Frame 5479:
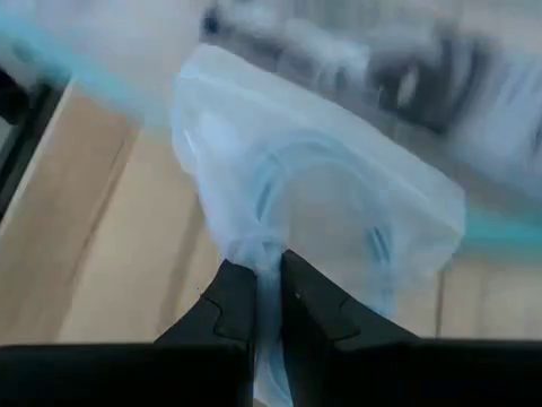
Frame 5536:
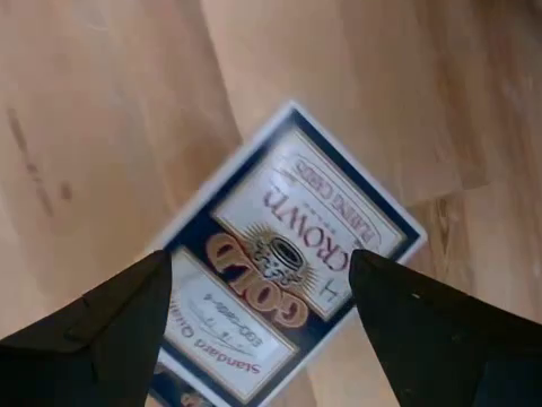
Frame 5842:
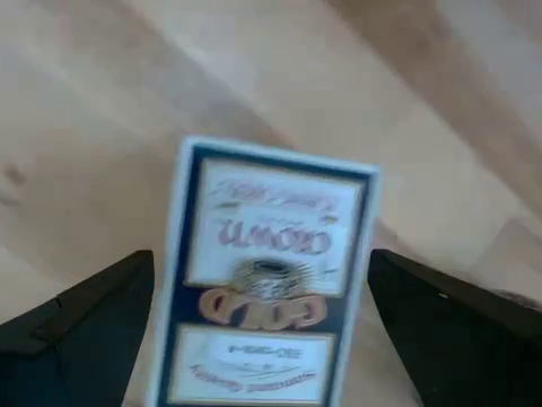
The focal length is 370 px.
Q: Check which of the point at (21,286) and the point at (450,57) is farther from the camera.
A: point at (450,57)
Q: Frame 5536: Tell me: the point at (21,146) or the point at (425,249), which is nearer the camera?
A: point at (21,146)
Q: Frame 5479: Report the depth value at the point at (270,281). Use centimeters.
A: 9.3
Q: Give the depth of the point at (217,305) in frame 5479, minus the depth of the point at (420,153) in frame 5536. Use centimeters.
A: -7.5
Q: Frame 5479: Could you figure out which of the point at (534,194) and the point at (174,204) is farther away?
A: point at (174,204)
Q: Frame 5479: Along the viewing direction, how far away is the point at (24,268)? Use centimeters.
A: 15.0
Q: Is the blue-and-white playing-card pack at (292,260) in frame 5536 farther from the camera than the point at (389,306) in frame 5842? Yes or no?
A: Yes.
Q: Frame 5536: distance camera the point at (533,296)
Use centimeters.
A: 15.9
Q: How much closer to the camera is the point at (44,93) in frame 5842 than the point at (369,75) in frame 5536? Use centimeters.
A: 3.0
